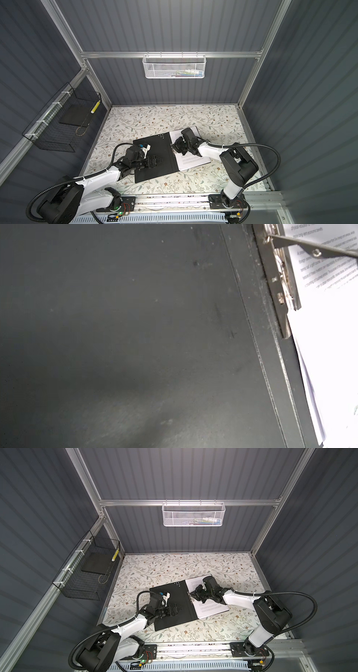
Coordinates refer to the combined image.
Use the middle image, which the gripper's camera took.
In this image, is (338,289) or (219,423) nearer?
(219,423)

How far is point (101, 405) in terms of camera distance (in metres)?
0.101

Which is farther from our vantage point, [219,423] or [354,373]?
[354,373]

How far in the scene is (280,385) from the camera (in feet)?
0.546

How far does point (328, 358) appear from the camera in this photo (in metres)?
0.213

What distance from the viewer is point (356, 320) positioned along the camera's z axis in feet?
0.846

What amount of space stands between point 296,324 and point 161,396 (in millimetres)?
131

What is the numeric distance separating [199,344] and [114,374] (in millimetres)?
46

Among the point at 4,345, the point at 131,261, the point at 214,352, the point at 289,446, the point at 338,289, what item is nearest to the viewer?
the point at 4,345

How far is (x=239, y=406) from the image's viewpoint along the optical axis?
0.142 meters

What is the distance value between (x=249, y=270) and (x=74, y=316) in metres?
0.108

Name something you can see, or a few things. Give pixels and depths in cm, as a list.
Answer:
- silver spring clip [275, 263]: 16.8 cm

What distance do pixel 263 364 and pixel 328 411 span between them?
0.354 ft

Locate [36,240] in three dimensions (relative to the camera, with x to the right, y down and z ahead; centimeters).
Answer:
(-4.8, -3.0, 9.5)

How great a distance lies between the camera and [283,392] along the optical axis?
168 millimetres

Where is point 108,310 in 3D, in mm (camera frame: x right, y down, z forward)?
(-28, -9, 106)

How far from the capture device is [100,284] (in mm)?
106

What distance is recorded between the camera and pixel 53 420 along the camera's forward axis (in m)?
0.092
